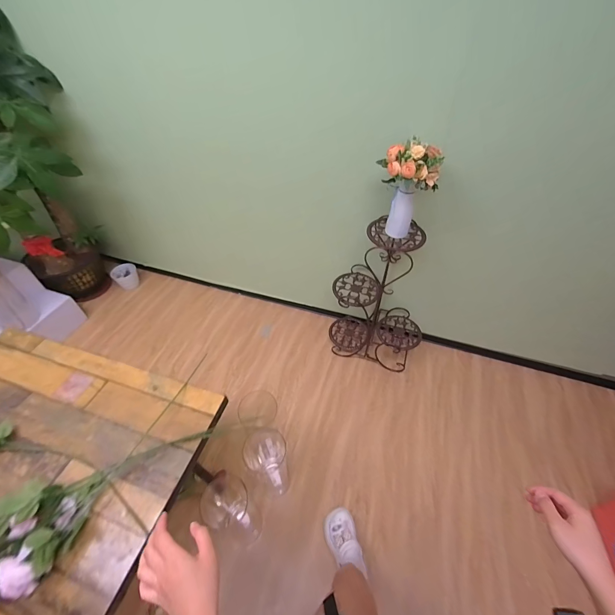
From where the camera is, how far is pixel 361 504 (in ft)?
4.008

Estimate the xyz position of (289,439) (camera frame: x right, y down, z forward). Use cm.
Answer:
(-8.4, 60.2, 140.6)

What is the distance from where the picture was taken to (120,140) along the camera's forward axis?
163.6 centimetres

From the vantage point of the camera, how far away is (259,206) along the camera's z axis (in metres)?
1.764

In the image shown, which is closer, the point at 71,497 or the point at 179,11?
the point at 71,497

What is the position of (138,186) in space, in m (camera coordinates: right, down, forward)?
(-0.991, -0.711, 1.805)

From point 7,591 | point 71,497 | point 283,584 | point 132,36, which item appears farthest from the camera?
point 132,36

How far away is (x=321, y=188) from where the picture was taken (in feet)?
5.026

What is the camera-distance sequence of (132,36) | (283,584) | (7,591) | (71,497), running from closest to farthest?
(7,591)
(71,497)
(283,584)
(132,36)

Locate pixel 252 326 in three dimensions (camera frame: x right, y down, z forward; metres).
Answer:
(-0.328, 0.114, 1.843)

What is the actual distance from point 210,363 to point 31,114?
4.225ft

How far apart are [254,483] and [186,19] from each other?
1968mm

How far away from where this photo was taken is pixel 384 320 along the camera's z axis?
5.423ft

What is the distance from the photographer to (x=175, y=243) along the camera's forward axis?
203.8 cm

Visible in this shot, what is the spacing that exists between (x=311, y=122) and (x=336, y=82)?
0.605ft

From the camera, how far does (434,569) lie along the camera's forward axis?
3.596 feet

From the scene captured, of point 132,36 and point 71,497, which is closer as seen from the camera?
point 71,497

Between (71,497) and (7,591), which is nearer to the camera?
(7,591)

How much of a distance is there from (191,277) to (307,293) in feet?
2.820

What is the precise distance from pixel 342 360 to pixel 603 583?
4.240ft

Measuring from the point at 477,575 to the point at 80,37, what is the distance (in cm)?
261.7

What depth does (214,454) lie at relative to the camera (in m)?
1.351

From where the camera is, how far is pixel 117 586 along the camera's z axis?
0.580m
